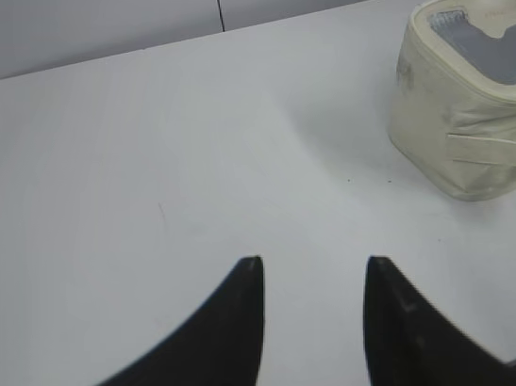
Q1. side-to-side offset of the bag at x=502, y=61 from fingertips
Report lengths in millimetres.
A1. 155 mm to the right.

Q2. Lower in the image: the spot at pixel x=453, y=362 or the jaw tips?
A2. The spot at pixel x=453, y=362.

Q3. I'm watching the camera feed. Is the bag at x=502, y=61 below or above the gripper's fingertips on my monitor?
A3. Above.

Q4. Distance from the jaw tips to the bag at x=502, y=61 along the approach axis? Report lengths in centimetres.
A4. 27.9 cm.

